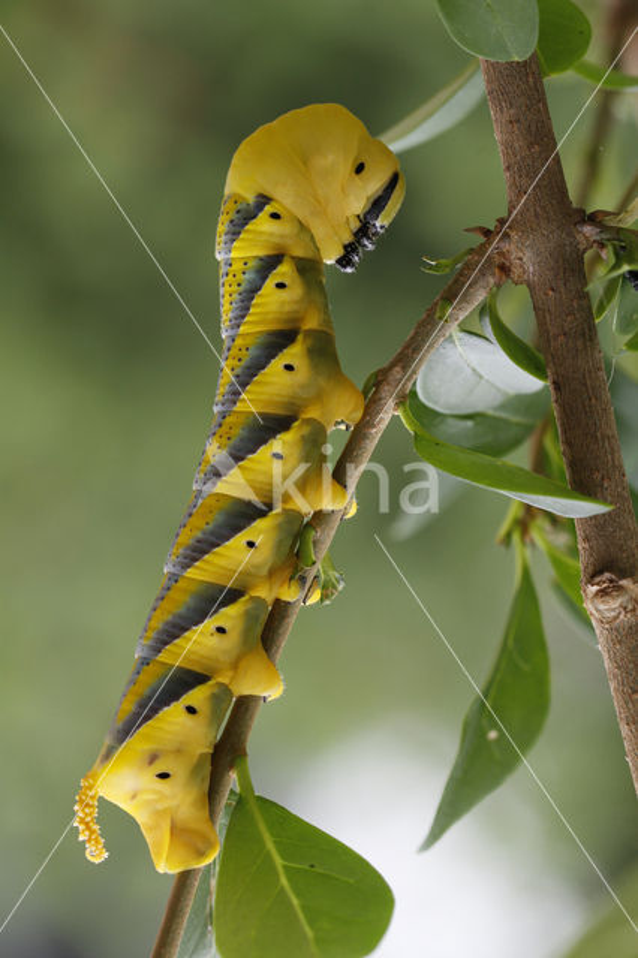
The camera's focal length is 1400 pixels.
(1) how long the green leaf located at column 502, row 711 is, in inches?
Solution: 1.7
